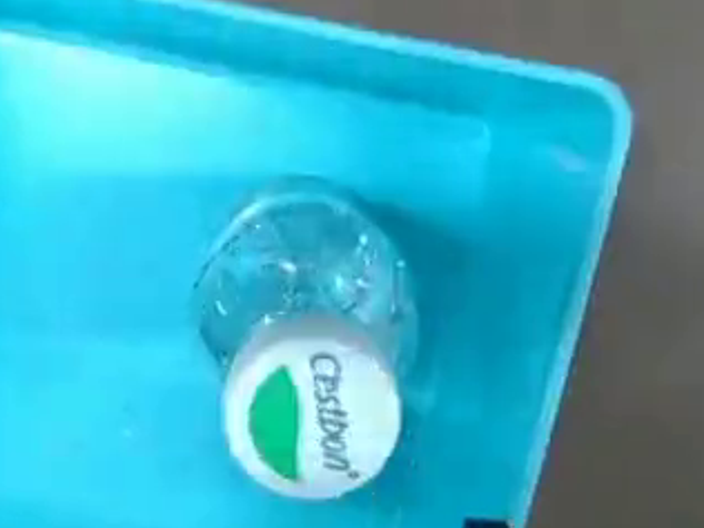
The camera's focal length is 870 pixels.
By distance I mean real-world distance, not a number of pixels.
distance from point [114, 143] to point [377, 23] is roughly 10.7 cm
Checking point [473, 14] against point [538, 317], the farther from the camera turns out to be point [473, 14].
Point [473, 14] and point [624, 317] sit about 12.9 cm from each other.
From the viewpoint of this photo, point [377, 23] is 31.7 cm away.
